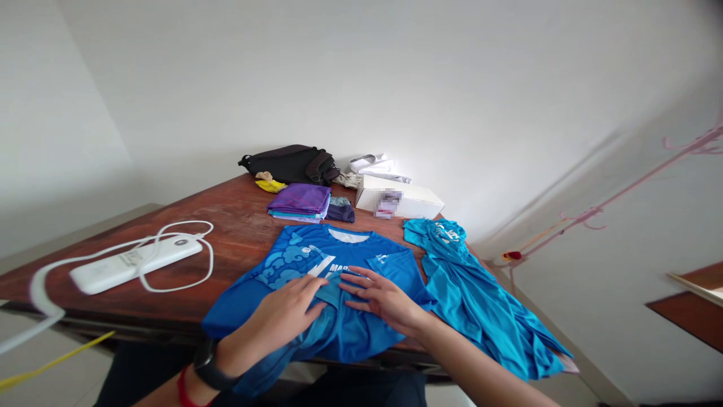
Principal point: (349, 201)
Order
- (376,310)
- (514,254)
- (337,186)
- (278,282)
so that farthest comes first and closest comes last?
(514,254), (337,186), (278,282), (376,310)

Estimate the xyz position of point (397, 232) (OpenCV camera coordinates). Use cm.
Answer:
(17.0, 14.6, 62.2)

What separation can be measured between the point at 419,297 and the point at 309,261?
26.9cm

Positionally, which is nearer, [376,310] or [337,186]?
[376,310]

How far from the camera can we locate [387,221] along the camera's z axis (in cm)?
67.4

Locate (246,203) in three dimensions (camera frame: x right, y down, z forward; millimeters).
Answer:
(-360, 9, 604)

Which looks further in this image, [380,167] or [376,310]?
[380,167]

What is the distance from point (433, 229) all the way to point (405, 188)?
243 mm

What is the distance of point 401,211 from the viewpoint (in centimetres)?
67.7

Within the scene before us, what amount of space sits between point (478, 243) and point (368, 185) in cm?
149.1

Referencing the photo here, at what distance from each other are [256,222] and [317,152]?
65.4 cm

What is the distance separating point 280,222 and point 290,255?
0.531 feet

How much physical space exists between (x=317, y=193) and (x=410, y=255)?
0.42 m

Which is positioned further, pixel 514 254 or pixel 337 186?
pixel 514 254

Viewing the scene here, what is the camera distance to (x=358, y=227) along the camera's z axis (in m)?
0.60

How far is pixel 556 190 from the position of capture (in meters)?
1.06

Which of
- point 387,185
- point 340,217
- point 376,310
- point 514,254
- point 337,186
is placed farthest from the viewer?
point 514,254

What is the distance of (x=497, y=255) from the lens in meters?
1.51

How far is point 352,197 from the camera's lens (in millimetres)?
851

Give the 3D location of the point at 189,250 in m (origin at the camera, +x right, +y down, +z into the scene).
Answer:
(-0.335, 0.134, 0.362)

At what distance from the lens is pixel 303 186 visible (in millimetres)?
688

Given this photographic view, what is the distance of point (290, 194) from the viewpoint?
60.4 cm

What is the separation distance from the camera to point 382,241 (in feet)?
1.83
